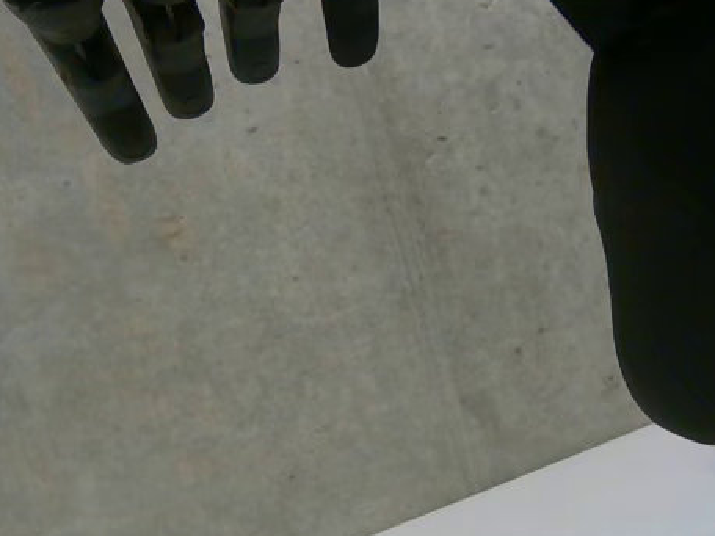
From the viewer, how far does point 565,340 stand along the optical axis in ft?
2.512

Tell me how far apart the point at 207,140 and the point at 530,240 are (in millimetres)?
397

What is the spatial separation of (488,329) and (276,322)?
0.841 feet

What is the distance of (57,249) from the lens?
655 mm

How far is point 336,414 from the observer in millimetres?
710

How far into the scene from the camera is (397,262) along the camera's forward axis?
72.5 cm

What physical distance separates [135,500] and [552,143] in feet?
2.108

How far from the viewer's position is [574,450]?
30.12 inches

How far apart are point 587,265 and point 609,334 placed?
9.5 centimetres

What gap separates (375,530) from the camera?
2.347ft

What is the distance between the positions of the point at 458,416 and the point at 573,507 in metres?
0.164

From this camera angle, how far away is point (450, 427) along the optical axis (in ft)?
2.417

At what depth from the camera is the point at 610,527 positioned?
60.6 cm

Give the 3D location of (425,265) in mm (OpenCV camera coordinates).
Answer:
(81, -2, 731)

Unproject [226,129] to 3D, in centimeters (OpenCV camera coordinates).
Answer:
(-14.3, -15.1, 68.8)

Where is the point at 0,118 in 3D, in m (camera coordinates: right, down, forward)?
(-0.363, -0.152, 0.645)

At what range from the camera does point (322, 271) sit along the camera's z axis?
0.708 m

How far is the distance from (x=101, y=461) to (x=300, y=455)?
21.6cm
